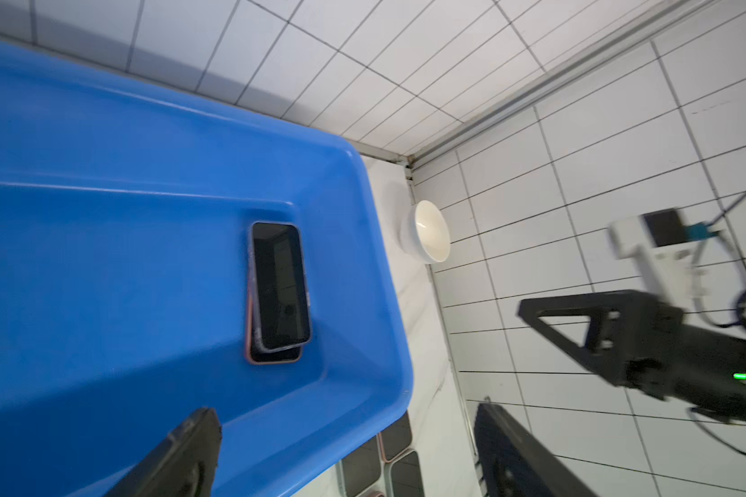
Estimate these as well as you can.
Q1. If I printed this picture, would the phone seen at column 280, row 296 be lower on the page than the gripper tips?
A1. no

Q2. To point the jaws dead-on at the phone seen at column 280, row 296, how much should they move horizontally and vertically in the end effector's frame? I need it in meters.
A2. 0.067 m to the left, 0.133 m down

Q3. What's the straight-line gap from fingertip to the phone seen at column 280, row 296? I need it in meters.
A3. 0.284 m

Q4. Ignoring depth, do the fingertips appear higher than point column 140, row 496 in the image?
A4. yes

